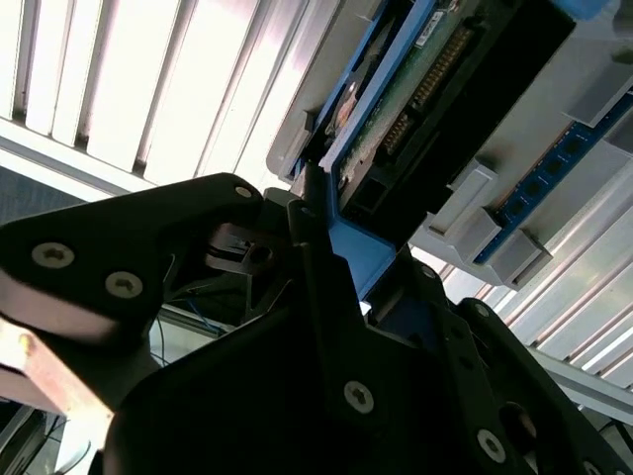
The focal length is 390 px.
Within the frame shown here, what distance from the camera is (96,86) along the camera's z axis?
9.55 inches

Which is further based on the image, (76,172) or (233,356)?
(76,172)

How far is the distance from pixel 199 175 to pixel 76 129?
0.08m

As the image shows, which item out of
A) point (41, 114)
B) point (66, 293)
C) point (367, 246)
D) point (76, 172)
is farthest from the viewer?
point (76, 172)

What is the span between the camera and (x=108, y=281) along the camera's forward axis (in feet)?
0.21

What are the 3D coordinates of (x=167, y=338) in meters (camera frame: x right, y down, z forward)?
(-0.487, 0.341, 1.284)

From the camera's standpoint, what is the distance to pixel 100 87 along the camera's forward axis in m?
0.24

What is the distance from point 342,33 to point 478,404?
0.21 m

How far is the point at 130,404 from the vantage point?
54 millimetres

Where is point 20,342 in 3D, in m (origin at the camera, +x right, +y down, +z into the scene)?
(-0.049, 0.018, 0.065)

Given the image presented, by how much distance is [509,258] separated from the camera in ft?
0.92

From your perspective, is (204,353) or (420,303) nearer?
(204,353)

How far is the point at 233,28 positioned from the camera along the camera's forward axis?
22.4 centimetres

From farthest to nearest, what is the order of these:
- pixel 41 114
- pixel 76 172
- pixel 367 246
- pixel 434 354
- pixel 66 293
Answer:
pixel 76 172, pixel 41 114, pixel 367 246, pixel 434 354, pixel 66 293

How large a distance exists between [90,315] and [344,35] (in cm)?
21.0

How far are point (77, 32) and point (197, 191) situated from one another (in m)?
0.20

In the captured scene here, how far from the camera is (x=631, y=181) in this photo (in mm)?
266

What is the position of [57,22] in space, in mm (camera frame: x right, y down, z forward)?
(-149, -123, 224)

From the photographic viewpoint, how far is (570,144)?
0.23 m

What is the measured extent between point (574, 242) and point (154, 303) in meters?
0.32

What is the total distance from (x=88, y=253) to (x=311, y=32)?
200mm

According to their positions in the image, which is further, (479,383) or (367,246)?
(367,246)

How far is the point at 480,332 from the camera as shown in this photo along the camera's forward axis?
0.11m
